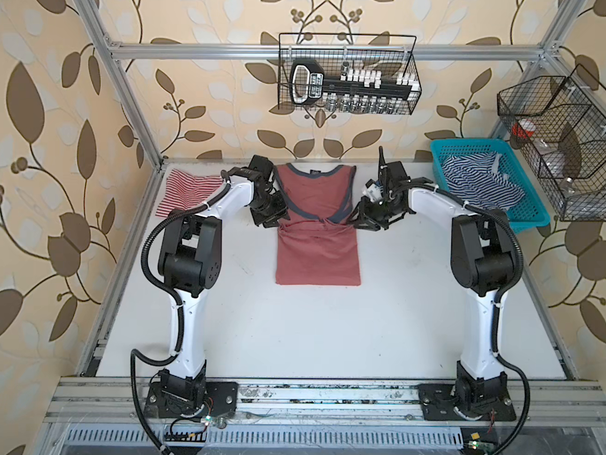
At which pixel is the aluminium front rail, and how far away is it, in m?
(108, 401), 0.770 m
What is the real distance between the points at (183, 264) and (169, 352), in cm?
19.1
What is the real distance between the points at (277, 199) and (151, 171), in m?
0.611
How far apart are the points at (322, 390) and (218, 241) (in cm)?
45.4
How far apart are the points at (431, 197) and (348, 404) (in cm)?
49.7
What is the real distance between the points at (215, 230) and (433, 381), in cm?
63.0
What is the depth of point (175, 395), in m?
0.671
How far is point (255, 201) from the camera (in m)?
0.840
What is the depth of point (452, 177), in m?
1.112
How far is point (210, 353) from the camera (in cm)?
88.6
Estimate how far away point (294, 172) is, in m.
1.189
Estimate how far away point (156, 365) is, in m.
0.650
